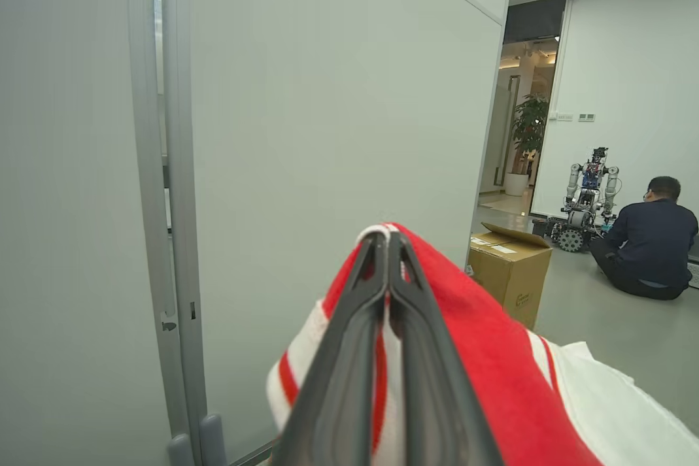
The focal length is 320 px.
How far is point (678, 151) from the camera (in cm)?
219.9
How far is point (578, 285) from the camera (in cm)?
176.9
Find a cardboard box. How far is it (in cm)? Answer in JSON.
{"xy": [511, 271], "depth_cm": 104.3}
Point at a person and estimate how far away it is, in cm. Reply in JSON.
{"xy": [651, 242], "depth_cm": 161.7}
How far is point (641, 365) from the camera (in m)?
1.103
